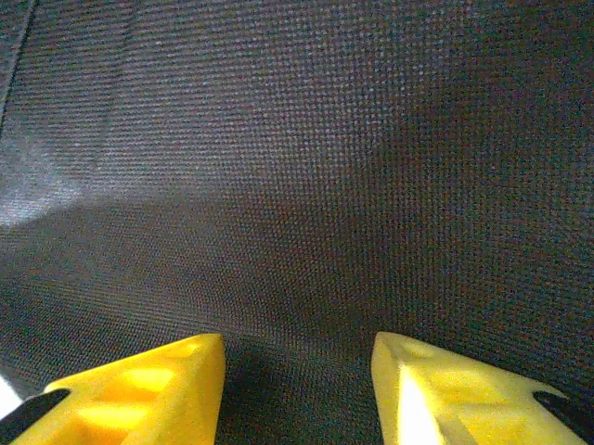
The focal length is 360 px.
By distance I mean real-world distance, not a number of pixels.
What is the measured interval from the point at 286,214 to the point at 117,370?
49 mm

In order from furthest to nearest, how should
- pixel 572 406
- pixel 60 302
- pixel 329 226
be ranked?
pixel 60 302, pixel 329 226, pixel 572 406

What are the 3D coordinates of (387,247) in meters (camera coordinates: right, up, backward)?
(0.022, -0.006, -0.084)

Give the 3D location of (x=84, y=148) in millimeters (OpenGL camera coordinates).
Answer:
(-61, 21, -106)

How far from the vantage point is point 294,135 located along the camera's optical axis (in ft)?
0.279

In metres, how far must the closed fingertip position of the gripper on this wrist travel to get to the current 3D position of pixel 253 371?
0.018

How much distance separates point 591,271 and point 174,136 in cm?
9.9

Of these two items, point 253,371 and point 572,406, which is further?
point 253,371

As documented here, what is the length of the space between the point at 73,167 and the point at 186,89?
0.046 m

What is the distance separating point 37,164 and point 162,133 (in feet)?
0.162

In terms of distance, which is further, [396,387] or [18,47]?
[18,47]

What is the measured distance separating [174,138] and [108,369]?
0.186 feet

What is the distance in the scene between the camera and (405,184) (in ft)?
0.261

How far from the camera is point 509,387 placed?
0.065 metres

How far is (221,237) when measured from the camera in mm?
97

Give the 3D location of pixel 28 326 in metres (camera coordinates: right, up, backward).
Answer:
(-0.095, -0.038, -0.129)

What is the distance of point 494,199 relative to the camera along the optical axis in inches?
2.94

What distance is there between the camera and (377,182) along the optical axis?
3.20 inches

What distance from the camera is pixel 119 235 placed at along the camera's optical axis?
0.109 metres

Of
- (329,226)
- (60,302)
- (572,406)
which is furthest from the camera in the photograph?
(60,302)

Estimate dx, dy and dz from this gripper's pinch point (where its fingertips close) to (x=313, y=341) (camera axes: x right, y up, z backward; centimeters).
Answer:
(0.3, 0.2, -0.2)

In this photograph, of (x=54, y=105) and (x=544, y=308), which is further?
(x=54, y=105)

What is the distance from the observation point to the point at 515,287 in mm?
77

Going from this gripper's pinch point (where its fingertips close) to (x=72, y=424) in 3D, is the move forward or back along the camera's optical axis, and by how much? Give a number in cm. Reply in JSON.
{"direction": "back", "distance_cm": 3.6}

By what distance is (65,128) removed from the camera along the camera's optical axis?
0.107 meters

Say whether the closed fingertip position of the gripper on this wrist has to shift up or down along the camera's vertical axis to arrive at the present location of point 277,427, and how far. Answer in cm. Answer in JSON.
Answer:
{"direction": "down", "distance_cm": 2.5}

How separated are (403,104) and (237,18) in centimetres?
4.3
